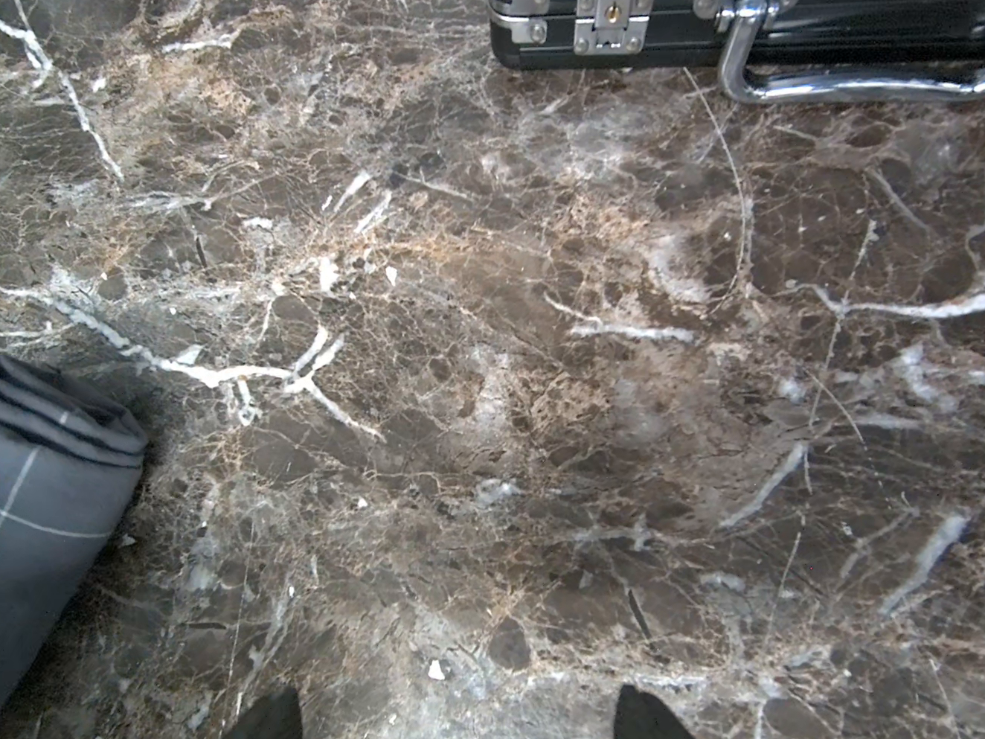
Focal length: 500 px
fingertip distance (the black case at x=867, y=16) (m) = 0.261
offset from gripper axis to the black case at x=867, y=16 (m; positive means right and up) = 0.152, 0.132
